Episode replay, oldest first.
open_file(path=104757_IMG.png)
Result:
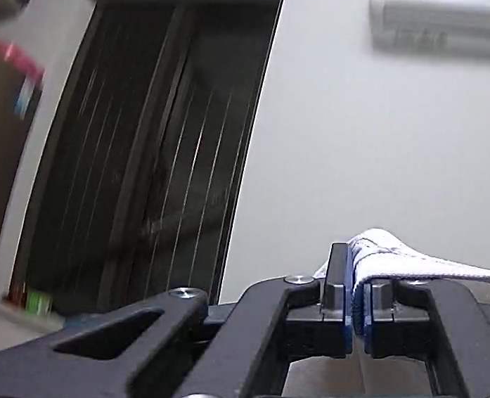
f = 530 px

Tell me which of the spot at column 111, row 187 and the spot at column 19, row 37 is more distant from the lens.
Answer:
spot at column 19, row 37
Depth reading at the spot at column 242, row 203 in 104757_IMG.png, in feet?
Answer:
5.5
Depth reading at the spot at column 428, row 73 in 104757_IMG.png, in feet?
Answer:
5.3
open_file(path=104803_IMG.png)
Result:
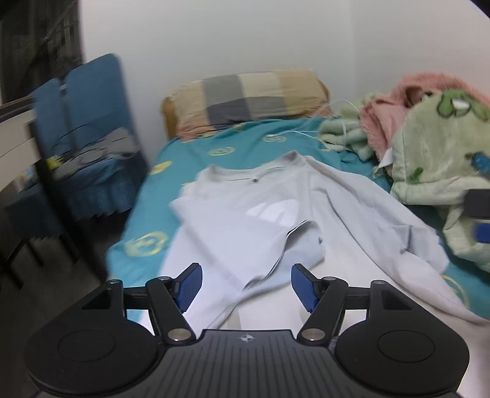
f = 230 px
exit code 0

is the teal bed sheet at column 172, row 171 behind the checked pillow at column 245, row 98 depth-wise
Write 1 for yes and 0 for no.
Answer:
0
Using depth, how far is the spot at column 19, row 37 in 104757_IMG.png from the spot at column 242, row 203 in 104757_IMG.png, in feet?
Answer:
4.6
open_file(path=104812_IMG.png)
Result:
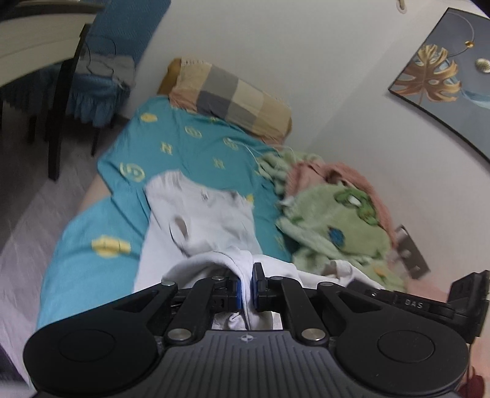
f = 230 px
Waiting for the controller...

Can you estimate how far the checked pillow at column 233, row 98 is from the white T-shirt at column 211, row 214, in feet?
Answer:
2.6
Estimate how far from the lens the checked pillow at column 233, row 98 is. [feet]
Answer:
3.6
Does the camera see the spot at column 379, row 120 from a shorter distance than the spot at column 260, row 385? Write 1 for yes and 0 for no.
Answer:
0
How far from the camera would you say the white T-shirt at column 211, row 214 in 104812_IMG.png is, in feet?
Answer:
1.8
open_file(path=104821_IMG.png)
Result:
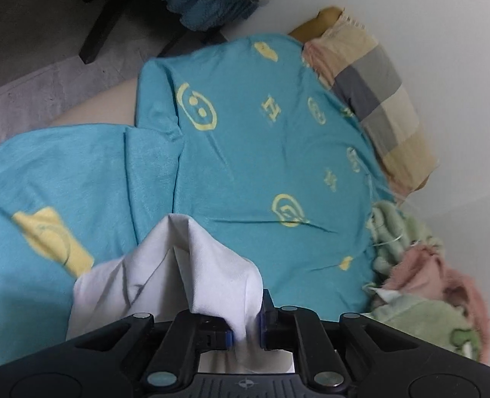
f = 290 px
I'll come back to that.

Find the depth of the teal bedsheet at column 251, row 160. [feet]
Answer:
1.3
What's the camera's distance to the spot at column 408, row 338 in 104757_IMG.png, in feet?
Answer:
0.3
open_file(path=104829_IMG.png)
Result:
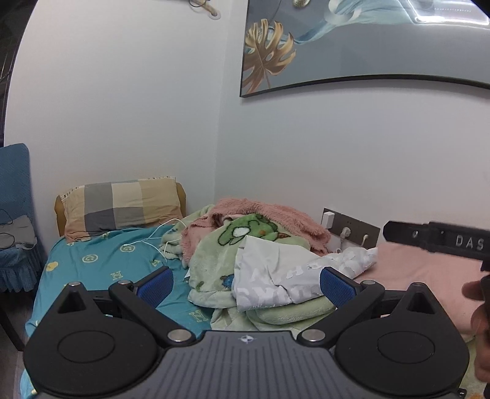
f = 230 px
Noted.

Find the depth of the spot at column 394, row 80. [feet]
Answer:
1.8
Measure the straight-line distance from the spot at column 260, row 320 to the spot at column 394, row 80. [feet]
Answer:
2.7
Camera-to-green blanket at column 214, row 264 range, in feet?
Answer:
2.1
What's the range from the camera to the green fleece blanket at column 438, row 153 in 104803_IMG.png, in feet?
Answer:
1.0
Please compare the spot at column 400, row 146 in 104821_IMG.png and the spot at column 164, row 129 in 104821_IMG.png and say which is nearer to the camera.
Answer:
spot at column 164, row 129 in 104821_IMG.png
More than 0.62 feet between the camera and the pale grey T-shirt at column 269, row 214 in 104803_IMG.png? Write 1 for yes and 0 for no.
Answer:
1
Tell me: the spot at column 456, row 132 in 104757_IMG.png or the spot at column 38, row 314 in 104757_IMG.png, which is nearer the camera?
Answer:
spot at column 456, row 132 in 104757_IMG.png
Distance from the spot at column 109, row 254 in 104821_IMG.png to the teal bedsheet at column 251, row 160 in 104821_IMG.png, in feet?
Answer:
0.8
